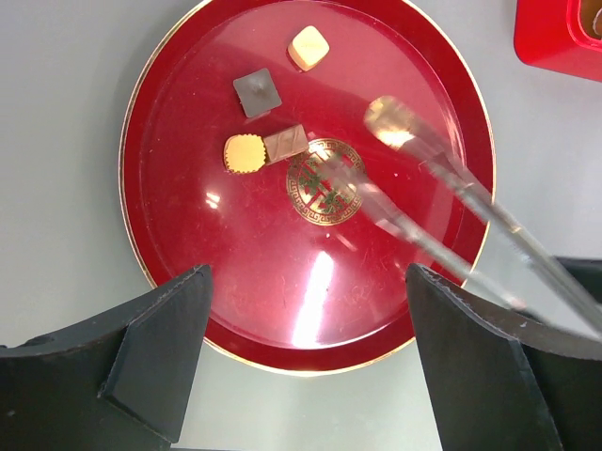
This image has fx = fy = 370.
<question>Distance between end-effector fingertips and the brown block?</question>
<answer>14.5 cm</answer>
